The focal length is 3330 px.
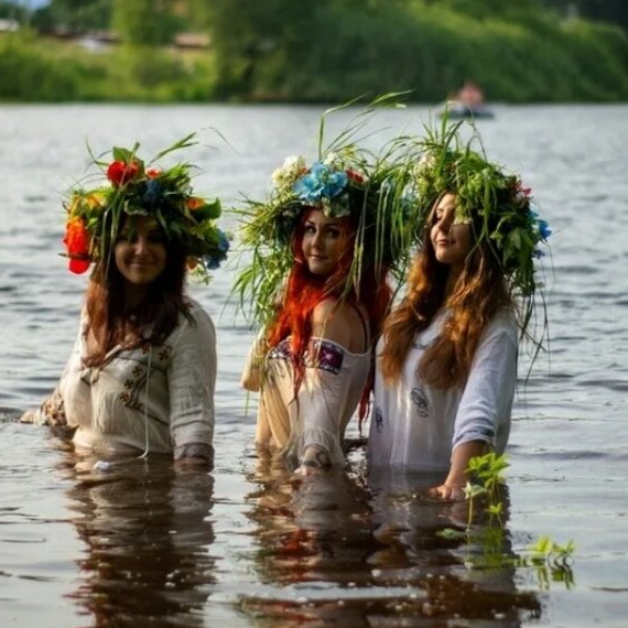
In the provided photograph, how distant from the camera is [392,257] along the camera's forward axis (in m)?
14.2

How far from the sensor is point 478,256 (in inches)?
532

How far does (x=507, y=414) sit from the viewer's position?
44.8 ft

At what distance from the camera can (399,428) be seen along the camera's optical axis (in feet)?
46.2

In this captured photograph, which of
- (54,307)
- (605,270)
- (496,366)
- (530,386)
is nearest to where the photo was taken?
(496,366)

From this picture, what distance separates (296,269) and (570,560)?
8.20ft

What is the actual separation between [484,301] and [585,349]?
437 inches

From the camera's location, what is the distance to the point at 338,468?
14405 millimetres

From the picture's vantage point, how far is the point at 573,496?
15115 millimetres

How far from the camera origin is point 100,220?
1415 centimetres

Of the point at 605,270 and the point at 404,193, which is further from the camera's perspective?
the point at 605,270

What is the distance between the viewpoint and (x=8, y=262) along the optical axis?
3640 centimetres

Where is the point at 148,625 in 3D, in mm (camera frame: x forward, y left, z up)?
(10613, 528, -992)

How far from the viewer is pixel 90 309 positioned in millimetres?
14316

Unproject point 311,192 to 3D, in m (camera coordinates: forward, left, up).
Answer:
(14.15, 0.01, 0.52)

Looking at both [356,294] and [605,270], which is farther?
[605,270]

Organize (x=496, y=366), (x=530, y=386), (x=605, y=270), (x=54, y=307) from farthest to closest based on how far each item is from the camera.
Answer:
1. (x=605, y=270)
2. (x=54, y=307)
3. (x=530, y=386)
4. (x=496, y=366)

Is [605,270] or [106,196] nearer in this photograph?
[106,196]

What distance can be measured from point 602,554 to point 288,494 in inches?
86.0

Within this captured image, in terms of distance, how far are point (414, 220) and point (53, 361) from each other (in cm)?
998

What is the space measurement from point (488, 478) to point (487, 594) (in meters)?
1.51

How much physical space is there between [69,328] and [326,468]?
42.3 feet

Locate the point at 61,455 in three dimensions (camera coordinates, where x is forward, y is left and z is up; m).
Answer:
(16.00, 1.21, -0.68)
